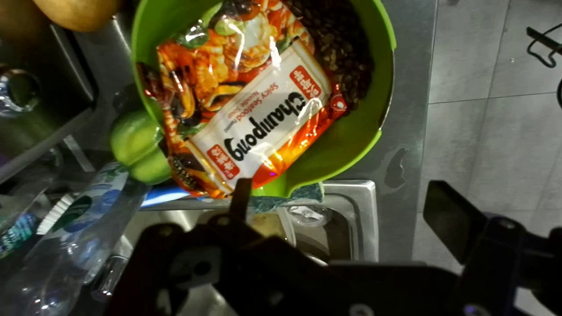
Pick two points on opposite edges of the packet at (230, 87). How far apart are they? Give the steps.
Actual size ≈ 13.2 cm
Opposite edges: (193, 23), (280, 173)
Size in pixels = √((280 - 193)² + (173 - 23)²) = 173 px
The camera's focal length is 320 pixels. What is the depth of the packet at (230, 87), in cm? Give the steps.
Depth = focal length × actual size / size in pixels = 320 × 13.2 / 173 = 24.4 cm
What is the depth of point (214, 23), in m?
0.233
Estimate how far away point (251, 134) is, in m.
0.252
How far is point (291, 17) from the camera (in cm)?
24.9
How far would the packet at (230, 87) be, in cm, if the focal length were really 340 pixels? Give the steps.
Depth = focal length × actual size / size in pixels = 340 × 13.2 / 173 = 25.9 cm
